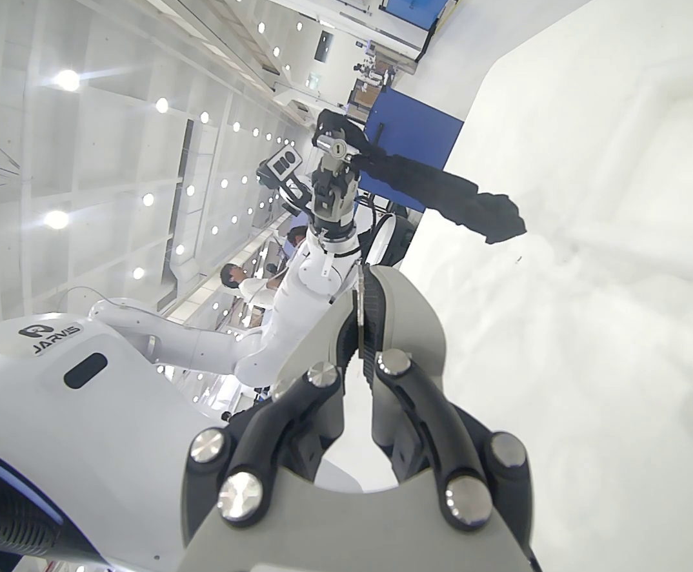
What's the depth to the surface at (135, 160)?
3944 mm.
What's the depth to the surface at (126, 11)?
3021 mm.
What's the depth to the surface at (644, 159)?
271 mm.
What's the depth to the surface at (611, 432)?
221 mm.
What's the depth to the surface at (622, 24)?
345 mm.
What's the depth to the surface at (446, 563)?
47 mm.
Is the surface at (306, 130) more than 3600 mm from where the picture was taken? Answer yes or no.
Yes.
